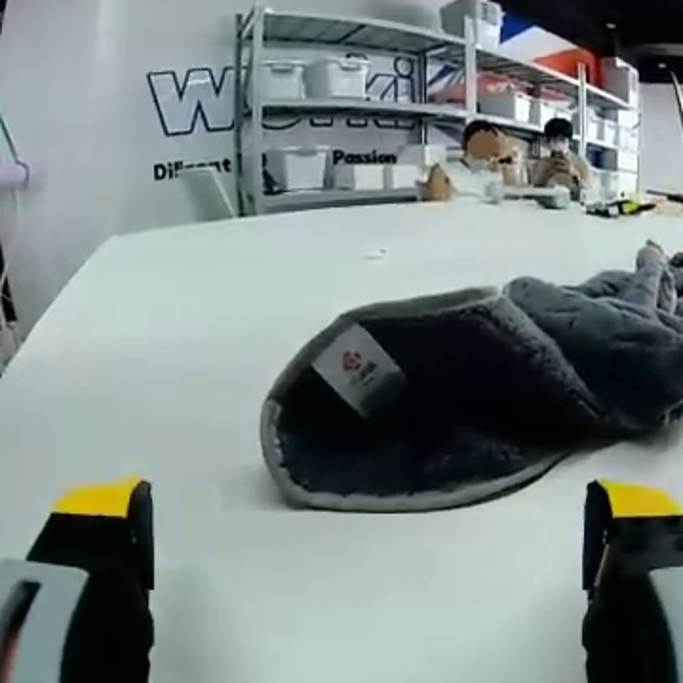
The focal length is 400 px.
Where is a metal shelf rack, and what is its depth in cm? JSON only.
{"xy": [263, 19], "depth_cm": 175.8}
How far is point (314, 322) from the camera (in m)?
0.349
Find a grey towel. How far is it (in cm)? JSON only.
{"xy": [524, 375], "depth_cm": 17.7}
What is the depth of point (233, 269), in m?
0.530
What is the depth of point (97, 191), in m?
1.967
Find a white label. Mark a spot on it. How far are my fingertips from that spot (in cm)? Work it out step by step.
Where the fingertips would meet: pixel (376, 458), depth ~ 12.4 cm
White label: pixel (354, 366), depth ~ 18.6 cm
Forward = object depth - fingertip depth = 18.6 - 12.4 = 6.2 cm
Right of the fingertips ~ -1.1 cm
Down from the fingertips ~ -2.1 cm
Total distance = sqrt(forward**2 + right**2 + down**2) = sqrt(6.2**2 + (-1.1)**2 + (-2.1)**2) = 6.6 cm
